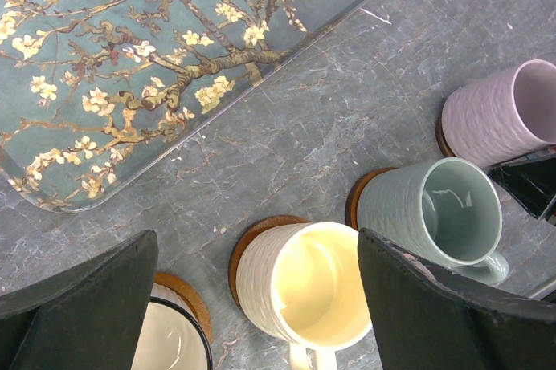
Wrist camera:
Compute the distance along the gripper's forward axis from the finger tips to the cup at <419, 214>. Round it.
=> 3in
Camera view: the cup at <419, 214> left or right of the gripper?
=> Right
